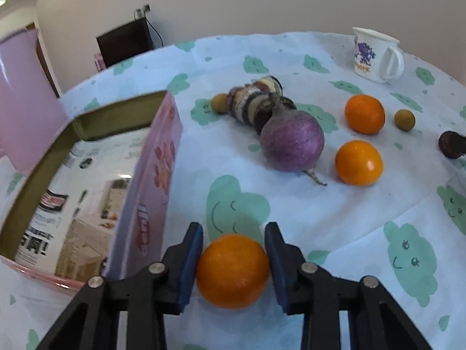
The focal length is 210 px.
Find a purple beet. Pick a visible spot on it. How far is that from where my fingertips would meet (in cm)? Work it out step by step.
Where the fingertips would meet: pixel (233, 230), depth: about 13.1 cm
Purple beet: pixel (293, 136), depth: about 13.5 cm
Ahead = object depth - fingertip depth = 13.5 - 13.1 = 0.4 cm
Right of the fingertips: about 4.0 cm
Down from the fingertips: about -6.1 cm
Straight-line distance = sqrt(ahead^2 + right^2 + down^2) = sqrt(0.4^2 + 4.0^2 + (-6.1)^2) = 7.3 cm
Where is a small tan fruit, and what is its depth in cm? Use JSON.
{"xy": [405, 119], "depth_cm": 18.1}
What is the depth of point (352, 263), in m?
0.105
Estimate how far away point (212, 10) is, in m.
1.109
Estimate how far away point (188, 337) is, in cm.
8.6
